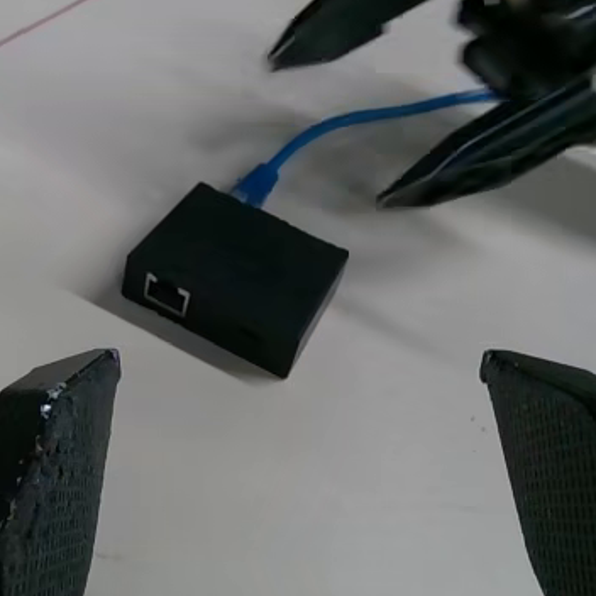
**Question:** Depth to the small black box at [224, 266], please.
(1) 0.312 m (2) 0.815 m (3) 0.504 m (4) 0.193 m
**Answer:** 4

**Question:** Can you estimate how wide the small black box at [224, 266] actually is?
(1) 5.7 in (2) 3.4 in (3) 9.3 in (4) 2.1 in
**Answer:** 4

